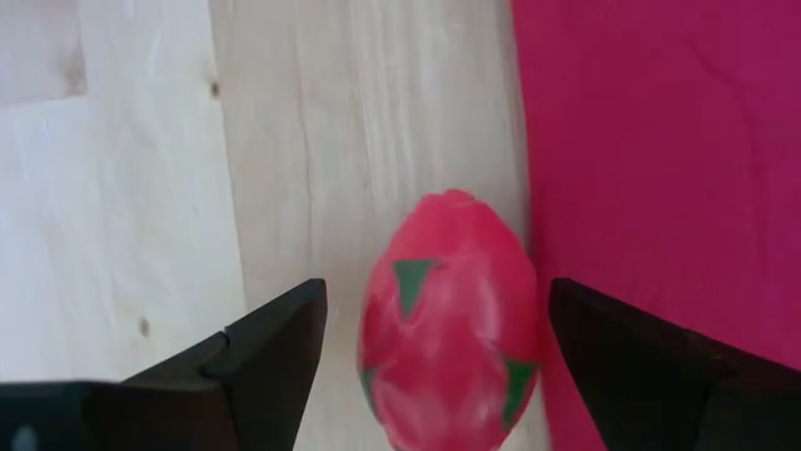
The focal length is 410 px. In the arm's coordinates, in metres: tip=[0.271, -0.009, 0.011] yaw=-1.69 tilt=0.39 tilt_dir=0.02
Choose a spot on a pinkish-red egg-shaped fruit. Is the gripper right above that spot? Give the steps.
Pinkish-red egg-shaped fruit: pixel (449, 318)
Spot straight below the gripper: (441, 300)
Gap right in the image ≈ 0.001 m
Gap up in the image ≈ -0.001 m
Image right, in the arm's axes = (cos(yaw), sin(yaw)) = (cos(-1.69), sin(-1.69)) = (-0.119, -0.993)
Image up, in the arm's axes = (-sin(yaw), cos(yaw)) = (0.993, -0.119)
Move = gap right * image right + gap up * image up = 0.001 * (-0.119, -0.993) + (-0.001) * (0.993, -0.119) = (-0.001, -0.001) m
Goal = tip + move = (0.271, -0.009) + (-0.001, -0.001) = (0.270, -0.010) m
Distance to move = sqrt((-0.001)^2 + (-0.001)^2) = 0.001 m
Lined up (within 0.02 m)? 0.001 < 0.02, so yes
